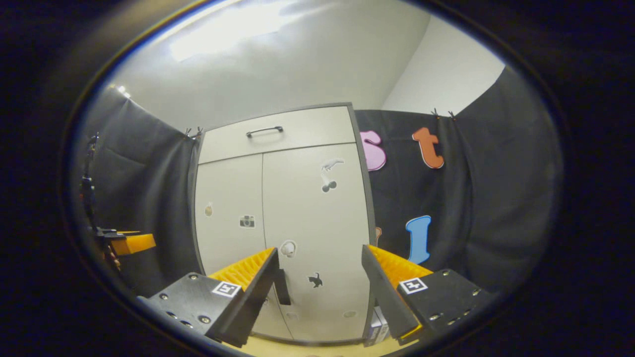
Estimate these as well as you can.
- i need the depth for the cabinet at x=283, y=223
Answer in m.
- 0.339 m
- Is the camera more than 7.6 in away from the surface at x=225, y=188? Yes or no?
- Yes
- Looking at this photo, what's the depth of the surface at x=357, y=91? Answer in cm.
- 201.7 cm
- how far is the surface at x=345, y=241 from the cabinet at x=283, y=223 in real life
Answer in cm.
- 14.6 cm
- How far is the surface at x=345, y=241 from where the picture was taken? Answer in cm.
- 32.6 cm
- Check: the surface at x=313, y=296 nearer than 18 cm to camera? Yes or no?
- No
